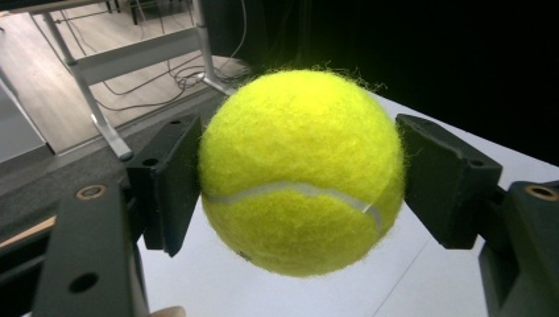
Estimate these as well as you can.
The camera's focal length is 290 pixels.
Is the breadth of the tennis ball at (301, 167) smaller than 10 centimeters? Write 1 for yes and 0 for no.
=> 1
